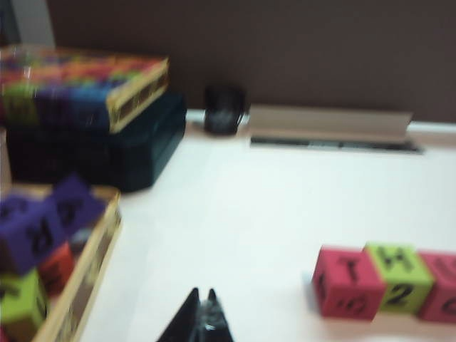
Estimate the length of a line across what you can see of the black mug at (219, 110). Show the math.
Physical size ≈ 8.3 cm
Opposite edges: (206, 110), (244, 110)
Size in the image = 244 - 206 = 38 px
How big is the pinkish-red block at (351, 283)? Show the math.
Physical size ≈ 7.7 cm
Opposite edges: (312, 280), (385, 287)
Size in the image = √((385 - 312)² + (287 - 280)²) = 73 px
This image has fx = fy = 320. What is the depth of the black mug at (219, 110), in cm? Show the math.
Distance = focal length · physical size / size in the image = 320 · 8.3 / 38 = 69.9 cm
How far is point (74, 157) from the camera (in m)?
0.453
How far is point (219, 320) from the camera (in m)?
0.081
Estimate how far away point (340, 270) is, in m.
0.309
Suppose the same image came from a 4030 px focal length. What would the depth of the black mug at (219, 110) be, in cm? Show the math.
Distance = focal length · physical size / size in the image = 4030 · 8.3 / 38 = 880.2 cm
